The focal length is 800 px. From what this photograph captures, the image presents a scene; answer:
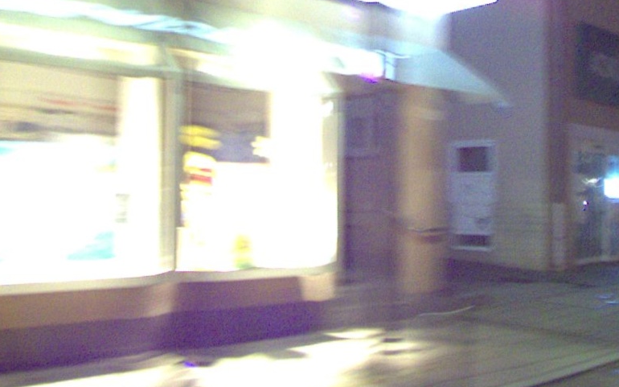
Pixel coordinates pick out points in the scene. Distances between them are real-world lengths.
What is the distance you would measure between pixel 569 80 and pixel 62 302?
11.9m

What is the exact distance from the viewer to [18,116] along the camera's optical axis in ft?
32.9

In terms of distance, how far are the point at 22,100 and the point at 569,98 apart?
1034 cm

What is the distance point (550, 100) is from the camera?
49.4 ft

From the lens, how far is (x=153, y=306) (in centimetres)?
720

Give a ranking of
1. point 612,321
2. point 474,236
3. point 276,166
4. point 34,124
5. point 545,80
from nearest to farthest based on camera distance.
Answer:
point 276,166, point 612,321, point 34,124, point 545,80, point 474,236

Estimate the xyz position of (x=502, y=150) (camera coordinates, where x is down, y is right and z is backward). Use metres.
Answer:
(-0.81, 3.70, -15.64)

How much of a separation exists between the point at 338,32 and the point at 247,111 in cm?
381

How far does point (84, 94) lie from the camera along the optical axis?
11.0 metres

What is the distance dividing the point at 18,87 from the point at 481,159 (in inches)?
441

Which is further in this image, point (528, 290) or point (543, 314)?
point (528, 290)

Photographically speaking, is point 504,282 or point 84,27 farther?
point 504,282

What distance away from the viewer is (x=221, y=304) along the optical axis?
7.68 metres

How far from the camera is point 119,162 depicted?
720 cm

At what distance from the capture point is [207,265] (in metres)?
7.37

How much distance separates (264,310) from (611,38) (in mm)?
11620

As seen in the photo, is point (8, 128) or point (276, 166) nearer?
point (276, 166)

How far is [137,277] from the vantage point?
22.0 feet

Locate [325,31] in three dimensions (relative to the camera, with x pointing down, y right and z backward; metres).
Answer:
(-1.67, 0.15, -8.57)

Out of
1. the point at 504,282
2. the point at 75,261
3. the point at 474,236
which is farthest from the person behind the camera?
the point at 474,236

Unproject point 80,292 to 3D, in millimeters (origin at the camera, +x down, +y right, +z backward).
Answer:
(812, -1958, -6724)

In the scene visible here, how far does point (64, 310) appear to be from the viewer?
6552mm

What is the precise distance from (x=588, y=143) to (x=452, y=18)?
3.67 m
